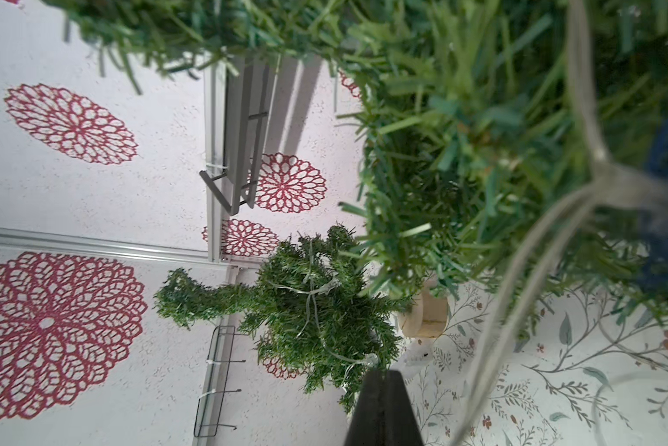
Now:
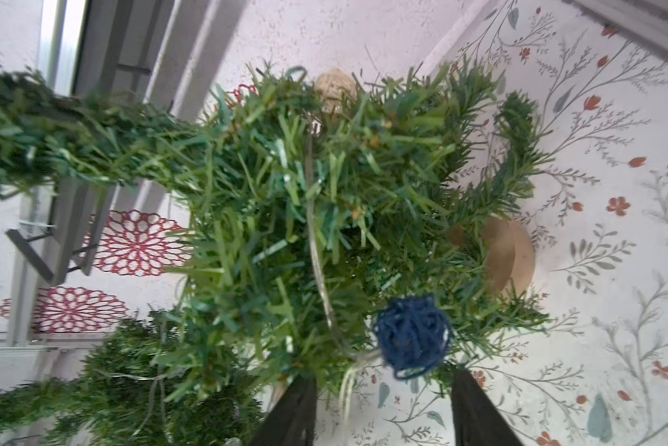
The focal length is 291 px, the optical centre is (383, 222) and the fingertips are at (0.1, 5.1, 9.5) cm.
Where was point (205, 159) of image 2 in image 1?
[388, 7]
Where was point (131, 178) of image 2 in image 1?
[305, 46]
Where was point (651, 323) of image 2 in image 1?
out of view
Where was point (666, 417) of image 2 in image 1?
out of view
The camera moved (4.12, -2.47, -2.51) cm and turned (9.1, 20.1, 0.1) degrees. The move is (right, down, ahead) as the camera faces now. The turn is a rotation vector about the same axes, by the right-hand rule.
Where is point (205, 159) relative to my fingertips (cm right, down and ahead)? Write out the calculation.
Same point in image 1: (388, 7)
Lens distortion: small
Without the rotation = (388, 7) rotated by (-9.1, -20.1, -0.1) degrees = (286, 62)
Parallax in y = 62 - 159 = -97 px
Pixels from centre = 62 - 222 = -160 px
Depth = (focal length * move down - pixels from centre * move ahead) / parallax = (291 * (-2.47) - (-160) * (-2.51)) / (-97) = (-718.77 - 401.6) / (-97) = -1120.37 / (-97) = 11.6 cm
Right of the camera ~ -7.1 cm
Down from the camera ~ -2.3 cm
From the fingertips = (right, down, depth) - fingertips = (-7.1, -2.3, 11.6) - (0.1, 5.1, 9.5) = (-7.2, -7.4, 2.1) cm
If I closed now, would that point be between the fingertips? no
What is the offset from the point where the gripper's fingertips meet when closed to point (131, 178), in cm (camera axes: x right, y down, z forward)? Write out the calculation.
Same point in image 1: (305, 46)
Lens distortion: small
Without the rotation = (305, 46) rotated by (-9.1, -20.1, -0.1) degrees = (191, 81)
Parallax in y = 81 - 178 = -97 px
Pixels from centre = 81 - 222 = -141 px
Depth = (focal length * move down - pixels from centre * move ahead) / parallax = (291 * (-2.47) - (-141) * (-2.51)) / (-97) = (-718.77 - 353.91) / (-97) = -1072.68 / (-97) = 11.1 cm
Right of the camera = (x - centre x) * depth / focal length = (131 - 383) * 11.1 / 291 = -9.6 cm
Down from the camera = (y - centre y) * depth / focal length = (178 - 222) * 11.1 / 291 = -1.7 cm
From the fingertips = (right, down, depth) - fingertips = (-9.6, -1.7, 11.1) - (0.1, 5.1, 9.5) = (-9.7, -6.8, 1.6) cm
If I closed now, would that point be between the fingertips? no
